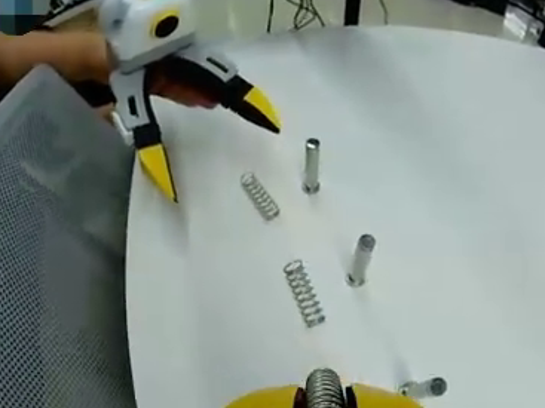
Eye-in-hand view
From the viewpoint of this photo, the surface at x=224, y=258 is 26.3 centimeters away.
From the viewpoint of this photo, the surface at x=115, y=272 is 32.3 centimeters away.
The direct distance between the surface at x=328, y=238 and the surface at x=226, y=21 works out to 238.5 centimeters.
Out of the surface at x=327, y=101 and the surface at x=416, y=172, closest to the camera is the surface at x=416, y=172.
In this image, the depth of the surface at x=226, y=21 is roughly 211.8 centimeters.
The distance between the lens and the surface at x=129, y=235 is 29.0 centimeters.
Relative to the camera, the surface at x=328, y=238 sits at a depth of 26.6 centimeters.
